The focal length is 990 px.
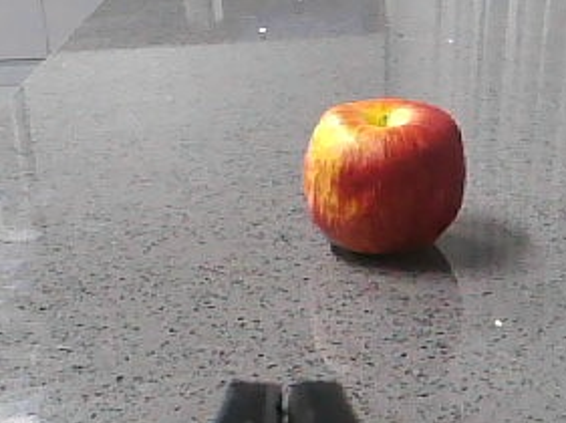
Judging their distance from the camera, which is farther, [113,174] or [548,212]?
[113,174]

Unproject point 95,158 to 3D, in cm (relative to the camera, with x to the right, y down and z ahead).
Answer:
(-11.2, -3.2, 59.2)

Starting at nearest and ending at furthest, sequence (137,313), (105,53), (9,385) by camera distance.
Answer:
(9,385) < (137,313) < (105,53)

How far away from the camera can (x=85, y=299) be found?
0.421 metres

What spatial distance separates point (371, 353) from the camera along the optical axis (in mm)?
366

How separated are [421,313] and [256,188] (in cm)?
16.3

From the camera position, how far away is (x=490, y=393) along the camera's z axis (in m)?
0.339

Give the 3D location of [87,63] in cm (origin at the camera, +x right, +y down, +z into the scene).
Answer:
(-16.0, -12.1, 81.5)

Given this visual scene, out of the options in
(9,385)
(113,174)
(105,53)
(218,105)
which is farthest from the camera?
(105,53)

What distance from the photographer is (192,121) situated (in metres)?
0.650

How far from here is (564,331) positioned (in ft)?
1.229

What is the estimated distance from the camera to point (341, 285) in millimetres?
419

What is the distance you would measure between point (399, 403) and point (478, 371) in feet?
0.113

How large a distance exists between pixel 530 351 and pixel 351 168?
10.5cm

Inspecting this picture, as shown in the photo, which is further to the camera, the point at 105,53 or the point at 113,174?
the point at 105,53

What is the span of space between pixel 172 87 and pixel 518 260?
1.209ft

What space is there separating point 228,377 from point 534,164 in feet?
0.848

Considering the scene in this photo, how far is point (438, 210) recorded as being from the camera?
1.382ft

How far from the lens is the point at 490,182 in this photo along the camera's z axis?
1.712 ft

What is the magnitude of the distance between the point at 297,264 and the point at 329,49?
0.408 meters

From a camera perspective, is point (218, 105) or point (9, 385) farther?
point (218, 105)

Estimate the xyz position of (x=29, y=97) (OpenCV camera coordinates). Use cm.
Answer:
(-18.5, -8.3, 72.7)

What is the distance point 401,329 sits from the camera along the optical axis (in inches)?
15.05
